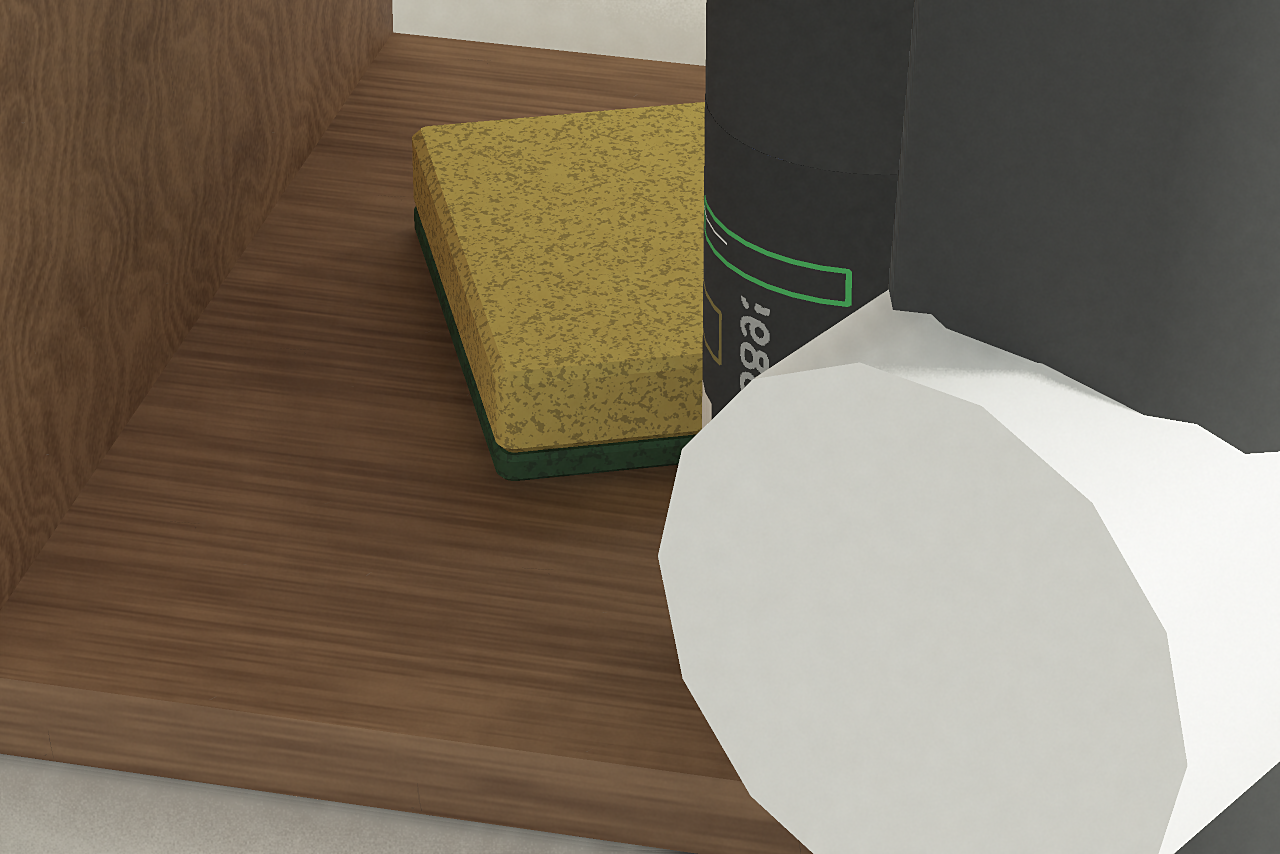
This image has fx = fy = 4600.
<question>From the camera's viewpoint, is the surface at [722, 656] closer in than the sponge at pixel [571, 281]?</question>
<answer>yes</answer>
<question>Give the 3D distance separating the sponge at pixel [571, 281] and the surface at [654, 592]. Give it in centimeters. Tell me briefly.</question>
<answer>Straight line: 8.4 cm.</answer>
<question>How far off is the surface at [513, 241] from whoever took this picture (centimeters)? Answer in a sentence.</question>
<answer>It's roughly 94.7 cm from the lens.</answer>
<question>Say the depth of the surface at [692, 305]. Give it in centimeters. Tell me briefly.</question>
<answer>92.4 cm or so.</answer>
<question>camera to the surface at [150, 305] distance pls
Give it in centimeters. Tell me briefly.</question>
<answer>Roughly 93.7 cm from the viewpoint.</answer>
